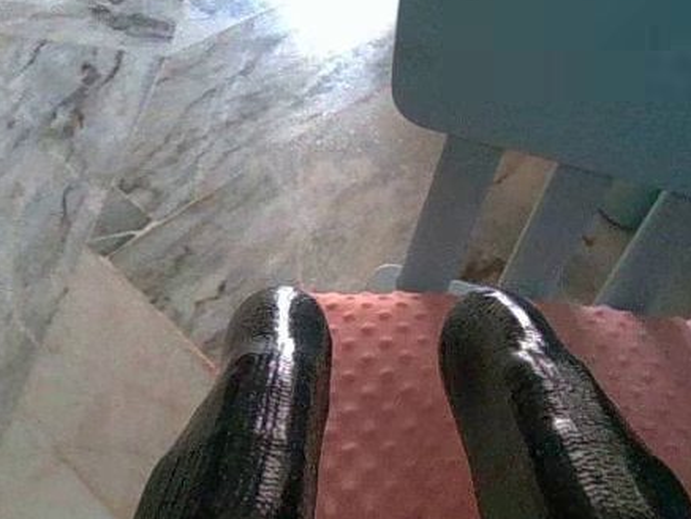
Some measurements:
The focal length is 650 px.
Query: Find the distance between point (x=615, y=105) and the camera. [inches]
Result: 18.9
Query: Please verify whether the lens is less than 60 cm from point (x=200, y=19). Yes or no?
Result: No
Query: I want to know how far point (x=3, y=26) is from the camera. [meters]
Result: 1.253
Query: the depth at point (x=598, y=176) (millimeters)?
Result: 532
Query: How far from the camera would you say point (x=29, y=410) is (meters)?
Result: 0.837
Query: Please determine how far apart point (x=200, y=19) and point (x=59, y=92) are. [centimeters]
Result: 34.1
